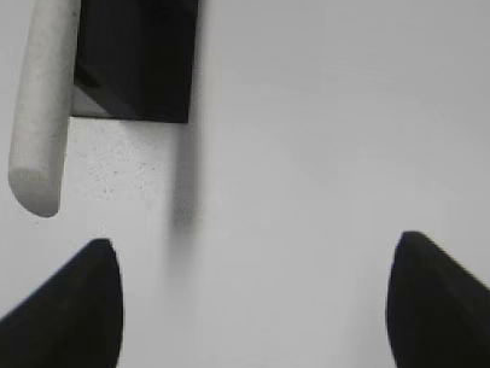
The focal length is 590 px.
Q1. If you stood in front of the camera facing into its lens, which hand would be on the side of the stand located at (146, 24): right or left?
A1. right

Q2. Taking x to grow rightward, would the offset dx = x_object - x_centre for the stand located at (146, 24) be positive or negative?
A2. negative

